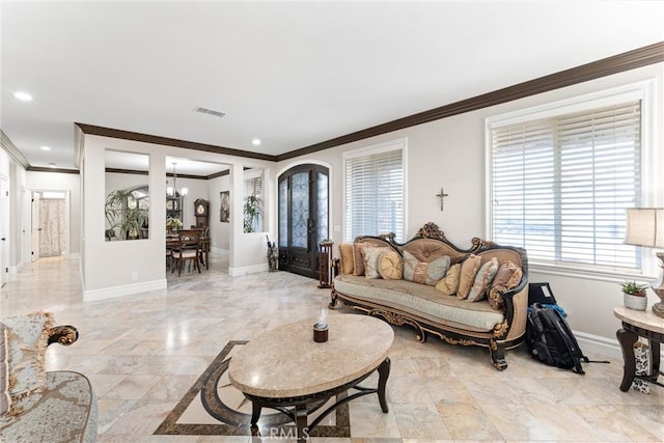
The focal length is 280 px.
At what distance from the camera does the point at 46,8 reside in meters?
1.95

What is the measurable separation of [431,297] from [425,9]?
2.52 m

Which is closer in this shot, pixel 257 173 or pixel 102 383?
pixel 102 383

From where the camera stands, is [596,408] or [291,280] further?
[291,280]

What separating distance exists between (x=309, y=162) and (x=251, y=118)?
1.96 meters

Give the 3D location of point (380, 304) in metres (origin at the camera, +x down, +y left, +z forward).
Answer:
(1.00, -0.58, 3.41)

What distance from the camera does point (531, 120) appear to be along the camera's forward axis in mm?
3137

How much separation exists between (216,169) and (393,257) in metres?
6.84

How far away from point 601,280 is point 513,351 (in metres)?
1.08

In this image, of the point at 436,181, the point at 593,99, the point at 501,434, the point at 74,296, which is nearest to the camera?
the point at 501,434

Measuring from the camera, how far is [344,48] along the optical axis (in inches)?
95.5

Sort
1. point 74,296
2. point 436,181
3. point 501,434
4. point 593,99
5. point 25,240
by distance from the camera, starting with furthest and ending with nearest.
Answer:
point 25,240, point 74,296, point 436,181, point 593,99, point 501,434

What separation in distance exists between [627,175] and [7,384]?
4.58 m

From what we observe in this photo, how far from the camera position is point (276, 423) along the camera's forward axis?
72.2 inches

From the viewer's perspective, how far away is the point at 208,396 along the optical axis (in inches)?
82.0

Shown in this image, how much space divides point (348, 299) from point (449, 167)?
2236mm

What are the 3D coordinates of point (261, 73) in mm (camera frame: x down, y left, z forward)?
(-1501, 709, 2855)

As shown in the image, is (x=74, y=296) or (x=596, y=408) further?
(x=74, y=296)

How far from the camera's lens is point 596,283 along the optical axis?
109 inches

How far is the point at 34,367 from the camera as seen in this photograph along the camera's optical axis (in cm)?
142

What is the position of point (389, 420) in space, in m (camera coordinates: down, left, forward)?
(1.31, -0.38, 1.86)

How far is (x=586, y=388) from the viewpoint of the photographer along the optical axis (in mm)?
2188

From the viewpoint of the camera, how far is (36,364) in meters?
1.43
